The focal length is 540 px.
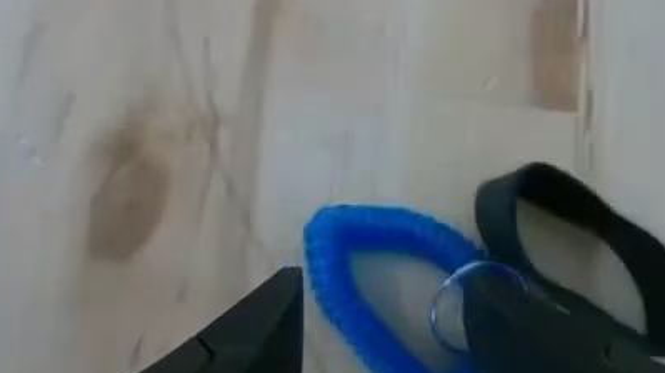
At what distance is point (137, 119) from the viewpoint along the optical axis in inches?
5.36

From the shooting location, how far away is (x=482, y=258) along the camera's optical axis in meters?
0.127

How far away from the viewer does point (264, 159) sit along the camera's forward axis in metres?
0.136

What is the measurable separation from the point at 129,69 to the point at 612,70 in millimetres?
128

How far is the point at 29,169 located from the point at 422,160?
0.319 feet

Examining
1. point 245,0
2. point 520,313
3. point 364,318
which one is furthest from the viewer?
point 245,0

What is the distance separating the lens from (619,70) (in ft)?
0.483

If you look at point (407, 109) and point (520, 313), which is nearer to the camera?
point (520, 313)

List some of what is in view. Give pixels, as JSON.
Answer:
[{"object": "small metal ring", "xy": [449, 312]}]

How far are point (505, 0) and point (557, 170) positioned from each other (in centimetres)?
5.2

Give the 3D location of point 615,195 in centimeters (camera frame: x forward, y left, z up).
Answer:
(13.9, -7.3, -0.2)

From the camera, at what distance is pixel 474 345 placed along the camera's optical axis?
9.8 centimetres

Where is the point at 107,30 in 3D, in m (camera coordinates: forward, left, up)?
(0.141, 0.058, 0.040)

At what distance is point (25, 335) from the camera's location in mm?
123

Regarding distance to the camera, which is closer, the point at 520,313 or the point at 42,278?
the point at 520,313

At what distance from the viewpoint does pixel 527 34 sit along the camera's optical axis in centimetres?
14.8

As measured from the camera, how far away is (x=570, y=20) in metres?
0.150

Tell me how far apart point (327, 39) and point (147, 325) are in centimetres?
8.5
